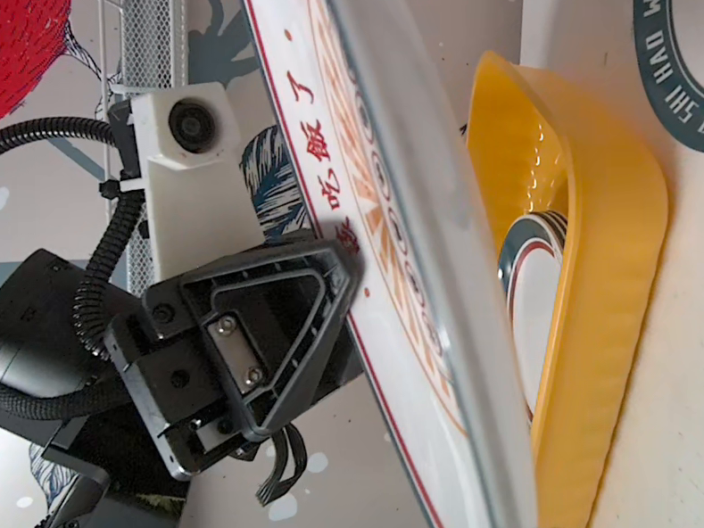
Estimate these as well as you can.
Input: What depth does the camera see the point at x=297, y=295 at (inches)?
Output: Roughly 9.9 inches
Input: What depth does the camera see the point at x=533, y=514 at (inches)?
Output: Roughly 2.6 inches
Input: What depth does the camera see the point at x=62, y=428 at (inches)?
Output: Roughly 13.2 inches
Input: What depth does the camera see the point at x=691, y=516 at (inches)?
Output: Roughly 11.9 inches
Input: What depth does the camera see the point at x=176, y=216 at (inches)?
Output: Roughly 11.0 inches
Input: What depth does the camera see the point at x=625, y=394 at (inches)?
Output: Roughly 14.7 inches
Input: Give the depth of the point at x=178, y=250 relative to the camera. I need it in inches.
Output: Roughly 11.0 inches
